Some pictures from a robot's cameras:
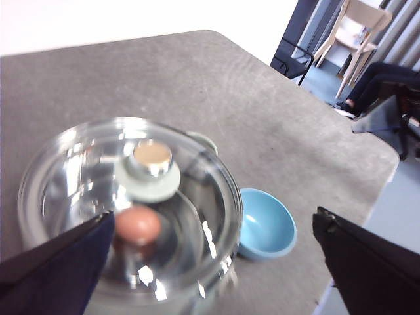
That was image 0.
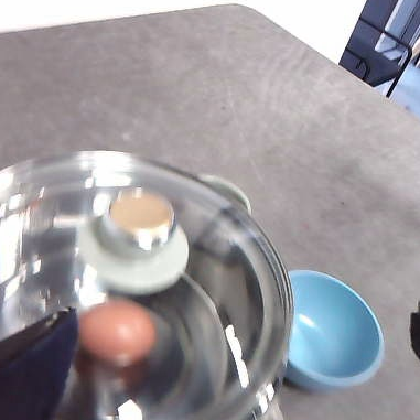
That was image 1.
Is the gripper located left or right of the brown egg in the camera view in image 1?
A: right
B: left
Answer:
A: right
